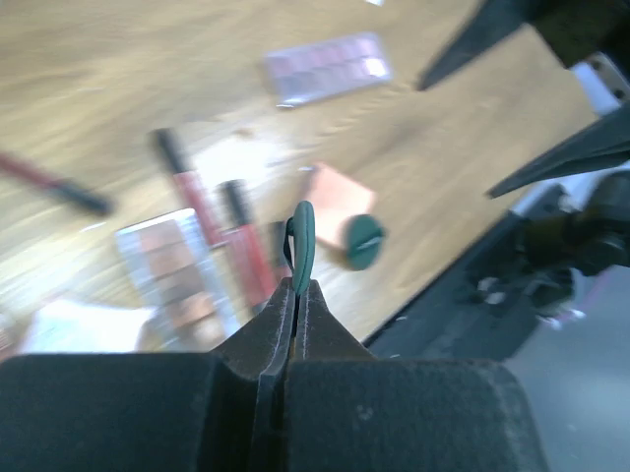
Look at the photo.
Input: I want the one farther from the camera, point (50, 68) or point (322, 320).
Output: point (50, 68)
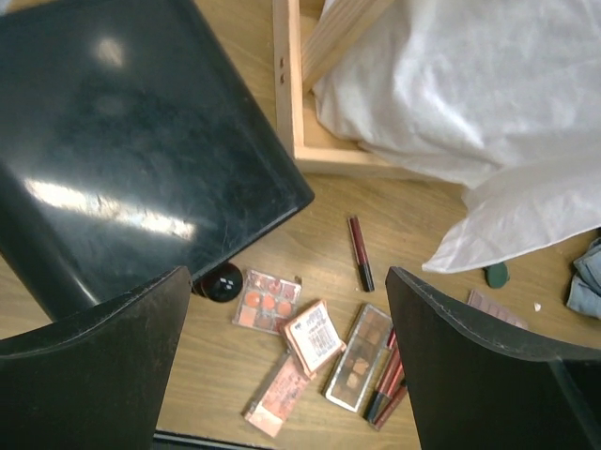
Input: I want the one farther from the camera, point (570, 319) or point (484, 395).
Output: point (570, 319)
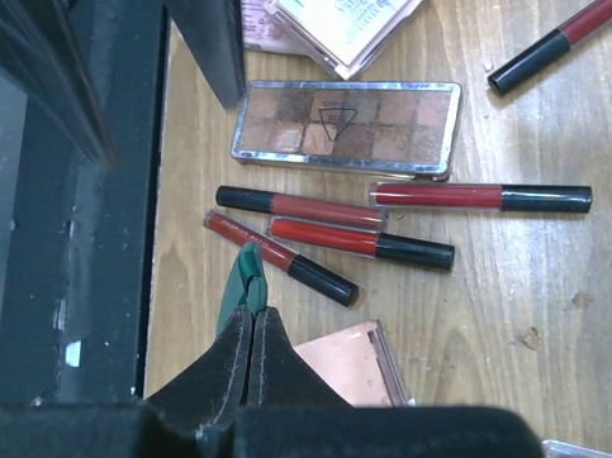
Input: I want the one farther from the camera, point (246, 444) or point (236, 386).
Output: point (236, 386)
